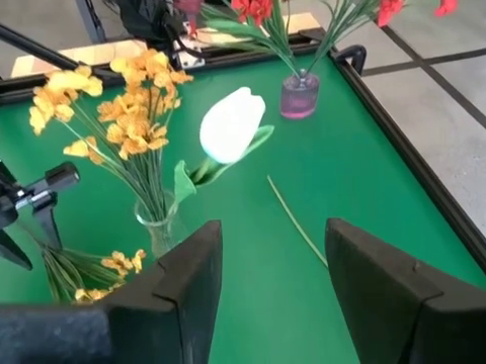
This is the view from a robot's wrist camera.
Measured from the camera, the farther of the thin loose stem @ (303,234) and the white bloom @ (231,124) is the thin loose stem.
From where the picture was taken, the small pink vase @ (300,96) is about 58 cm away.
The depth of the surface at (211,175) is 24 cm.
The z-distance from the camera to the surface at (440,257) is 45 cm.
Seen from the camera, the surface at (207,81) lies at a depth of 70 cm.
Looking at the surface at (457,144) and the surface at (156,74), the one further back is the surface at (457,144).
